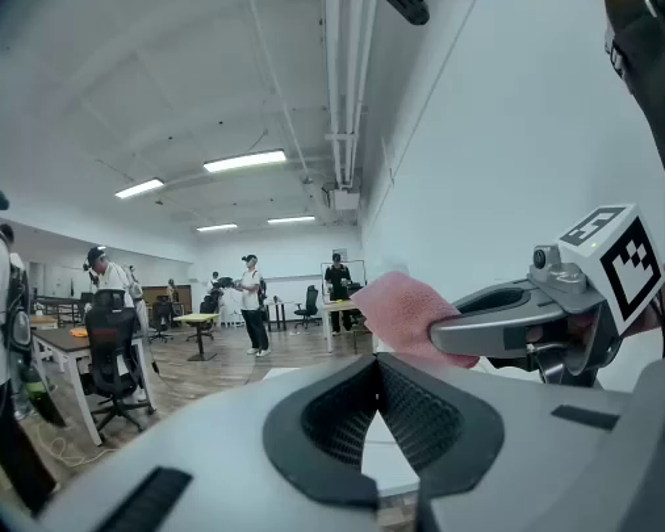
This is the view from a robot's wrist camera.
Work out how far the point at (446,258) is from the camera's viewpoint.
4 ft

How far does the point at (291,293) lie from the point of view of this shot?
18 ft

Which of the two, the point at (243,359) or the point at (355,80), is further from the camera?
The point at (243,359)

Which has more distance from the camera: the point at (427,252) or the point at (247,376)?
The point at (247,376)

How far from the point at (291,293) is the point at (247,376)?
10 ft

